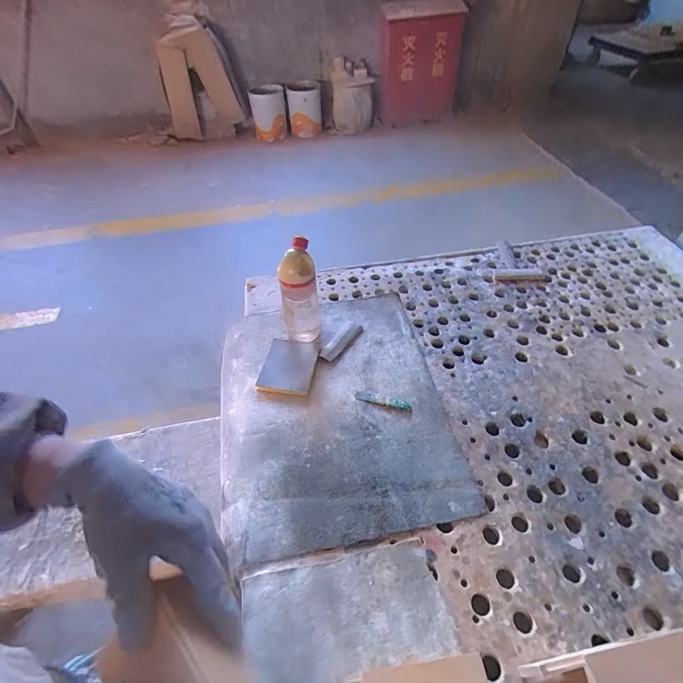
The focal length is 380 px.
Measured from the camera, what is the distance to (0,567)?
814 mm

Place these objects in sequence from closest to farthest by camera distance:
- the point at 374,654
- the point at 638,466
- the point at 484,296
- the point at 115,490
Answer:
1. the point at 115,490
2. the point at 374,654
3. the point at 638,466
4. the point at 484,296

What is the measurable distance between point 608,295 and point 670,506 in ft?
1.548

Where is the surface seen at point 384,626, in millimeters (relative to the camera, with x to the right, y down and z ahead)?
(54, 354, 477)

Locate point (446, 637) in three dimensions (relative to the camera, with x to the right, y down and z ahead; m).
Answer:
(0.127, 0.358, 0.466)

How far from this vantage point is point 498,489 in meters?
0.584

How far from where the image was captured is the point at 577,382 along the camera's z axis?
0.706 m

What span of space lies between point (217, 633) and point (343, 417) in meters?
0.416

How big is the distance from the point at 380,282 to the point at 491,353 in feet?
1.065

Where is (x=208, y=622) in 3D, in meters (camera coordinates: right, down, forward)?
(-0.100, 0.212, 0.290)

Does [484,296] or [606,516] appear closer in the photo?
[606,516]

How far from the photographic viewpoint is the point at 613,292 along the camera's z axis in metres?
0.864

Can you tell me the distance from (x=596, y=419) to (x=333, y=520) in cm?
47.1

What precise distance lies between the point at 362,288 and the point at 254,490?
53.9cm

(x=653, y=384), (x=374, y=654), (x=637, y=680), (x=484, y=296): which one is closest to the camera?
(x=637, y=680)

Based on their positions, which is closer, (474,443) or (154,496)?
(154,496)

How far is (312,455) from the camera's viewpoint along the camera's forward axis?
0.635 m

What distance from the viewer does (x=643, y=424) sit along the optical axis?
0.645m

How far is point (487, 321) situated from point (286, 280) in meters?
0.441

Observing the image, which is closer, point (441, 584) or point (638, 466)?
point (441, 584)

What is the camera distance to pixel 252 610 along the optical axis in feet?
1.626

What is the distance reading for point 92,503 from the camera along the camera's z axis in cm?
28.3

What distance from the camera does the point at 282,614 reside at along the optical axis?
0.492 metres
